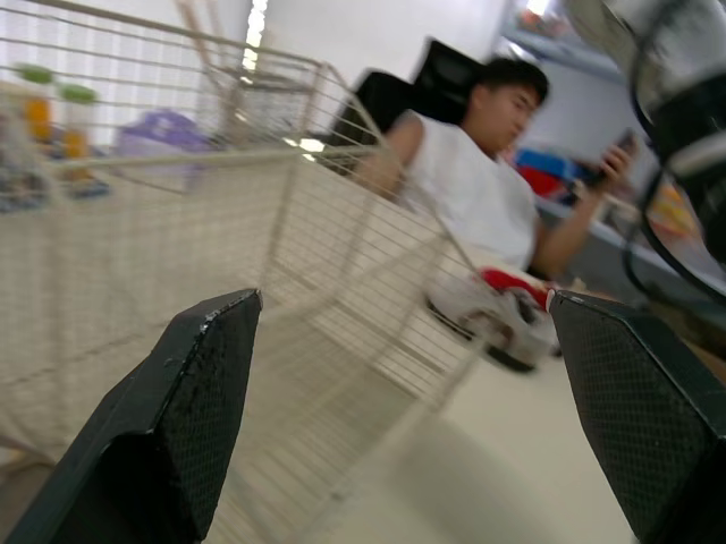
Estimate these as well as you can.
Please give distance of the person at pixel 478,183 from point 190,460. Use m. It comes to 1.135 m.
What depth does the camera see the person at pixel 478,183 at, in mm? 1130 mm from the camera.
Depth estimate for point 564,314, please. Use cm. About 9.6 cm from the camera.
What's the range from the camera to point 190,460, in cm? Maybe 6.5 cm.
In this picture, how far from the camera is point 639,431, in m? 0.069 m, roughly.
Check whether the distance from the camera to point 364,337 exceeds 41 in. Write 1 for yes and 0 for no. 0
